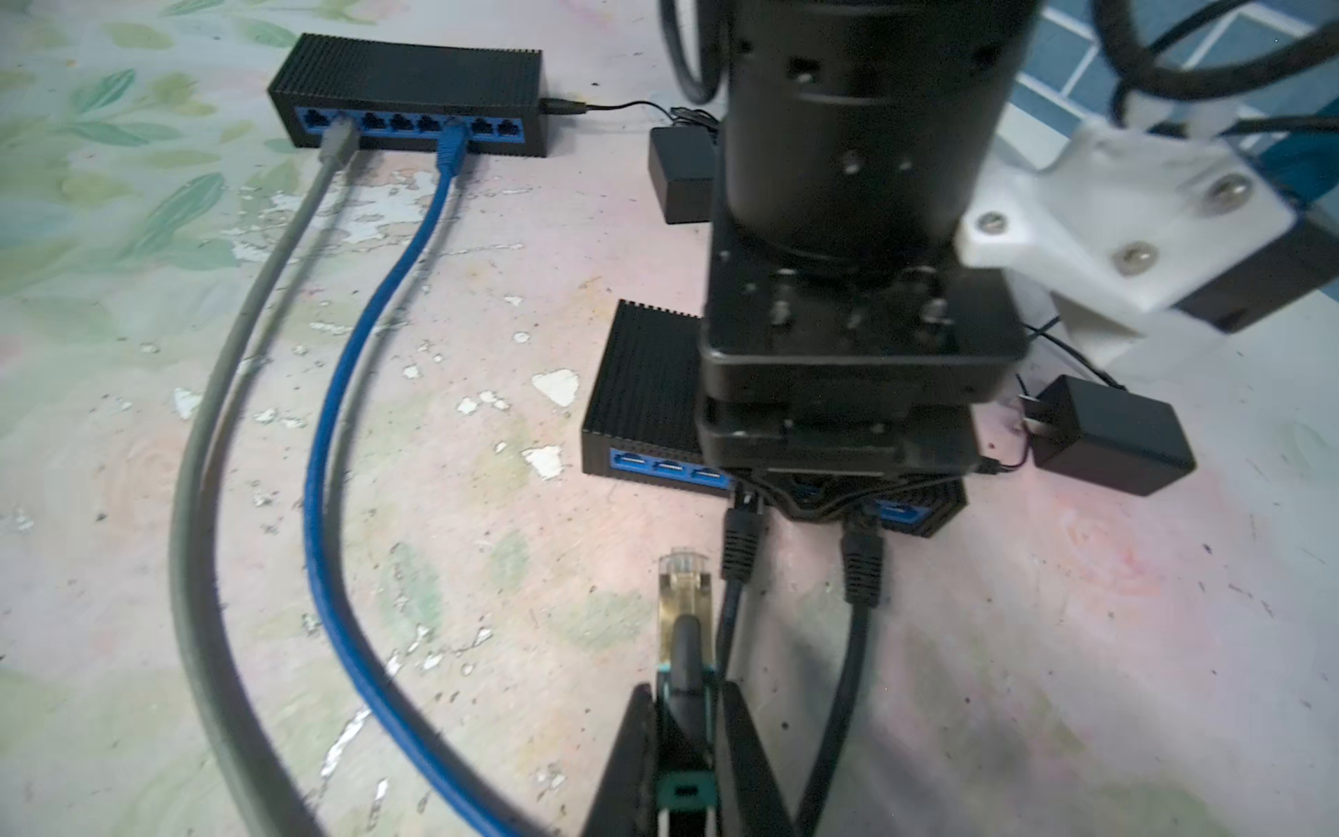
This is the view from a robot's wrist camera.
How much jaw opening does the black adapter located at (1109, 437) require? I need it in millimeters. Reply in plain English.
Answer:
A grasp on the black adapter located at (1109, 437) requires a jaw opening of about 40 mm.
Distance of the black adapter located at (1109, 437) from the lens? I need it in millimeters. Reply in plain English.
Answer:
The camera is separated from the black adapter located at (1109, 437) by 196 mm.
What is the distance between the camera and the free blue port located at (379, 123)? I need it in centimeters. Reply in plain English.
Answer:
The distance from the camera to the free blue port located at (379, 123) is 27.0 cm.
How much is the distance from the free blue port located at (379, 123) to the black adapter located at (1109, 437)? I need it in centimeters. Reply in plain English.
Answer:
A string stretched from the free blue port located at (379, 123) to the black adapter located at (1109, 437) would measure 39.7 cm.
